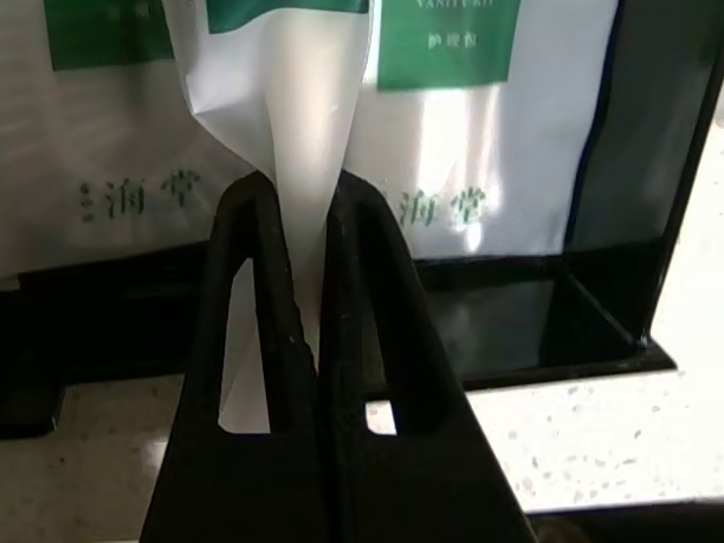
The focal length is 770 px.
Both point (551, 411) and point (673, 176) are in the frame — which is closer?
point (673, 176)

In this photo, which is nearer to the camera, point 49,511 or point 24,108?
point 24,108

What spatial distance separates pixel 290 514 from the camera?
0.252 feet

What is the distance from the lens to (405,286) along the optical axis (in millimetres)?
108

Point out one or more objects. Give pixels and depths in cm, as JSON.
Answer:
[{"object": "shower packet", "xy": [70, 72], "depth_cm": 13.1}, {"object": "vanity kit packet", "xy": [484, 34], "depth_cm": 15.4}]

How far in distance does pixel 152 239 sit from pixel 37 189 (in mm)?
26

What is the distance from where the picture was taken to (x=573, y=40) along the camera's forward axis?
0.524ft

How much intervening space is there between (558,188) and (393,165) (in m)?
0.040

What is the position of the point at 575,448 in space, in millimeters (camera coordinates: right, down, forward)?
(63, 53, 249)

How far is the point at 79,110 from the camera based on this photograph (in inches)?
5.32

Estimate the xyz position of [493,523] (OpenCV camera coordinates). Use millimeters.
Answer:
(12, 24, 78)

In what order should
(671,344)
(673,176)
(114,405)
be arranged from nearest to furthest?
(673,176), (114,405), (671,344)

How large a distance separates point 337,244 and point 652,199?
0.078 metres

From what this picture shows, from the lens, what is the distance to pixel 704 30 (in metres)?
0.146

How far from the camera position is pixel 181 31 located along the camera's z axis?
0.365 feet

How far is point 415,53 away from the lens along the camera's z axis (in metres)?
0.152

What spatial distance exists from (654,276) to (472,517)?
0.102 metres

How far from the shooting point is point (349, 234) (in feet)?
0.381
